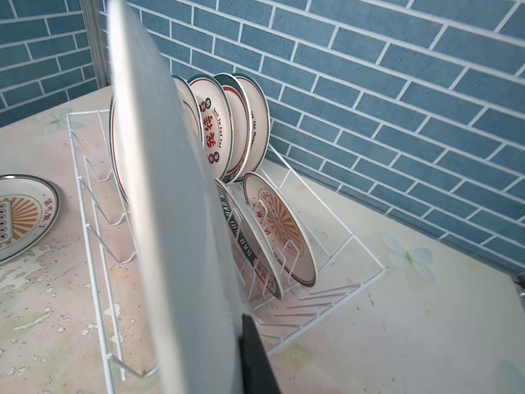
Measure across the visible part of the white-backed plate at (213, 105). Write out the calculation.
Physical size ≈ 16.6 cm
Edge pixels: (204, 74), (227, 169)
Apparent size = √((227 − 204)² + (169 − 74)²) = 98 px
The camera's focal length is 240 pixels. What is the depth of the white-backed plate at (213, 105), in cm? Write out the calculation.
Distance from the camera = focal length × physical size ÷ apparent size = 240 × 16.6 ÷ 98 = 40.7 cm
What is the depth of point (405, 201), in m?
0.56
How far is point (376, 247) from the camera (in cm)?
49.1
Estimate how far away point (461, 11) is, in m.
0.36
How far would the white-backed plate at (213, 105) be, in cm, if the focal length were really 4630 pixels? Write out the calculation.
Distance from the camera = focal length × physical size ÷ apparent size = 4630 × 16.6 ÷ 98 = 784.3 cm
